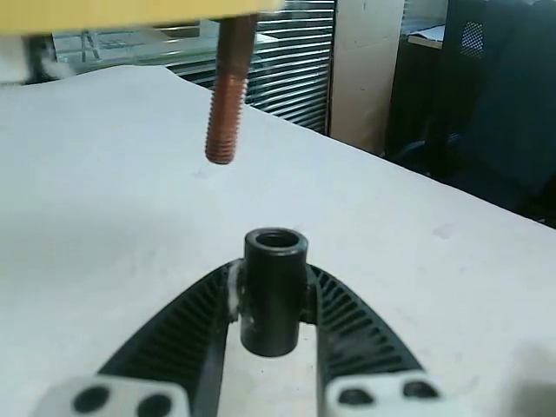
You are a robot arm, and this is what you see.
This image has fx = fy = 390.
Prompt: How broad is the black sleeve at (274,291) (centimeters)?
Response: It measures about 2.3 centimeters.

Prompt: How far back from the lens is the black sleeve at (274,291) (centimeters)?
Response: That's 12.3 centimeters.

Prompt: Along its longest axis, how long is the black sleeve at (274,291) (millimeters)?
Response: Estimated 43 millimeters.

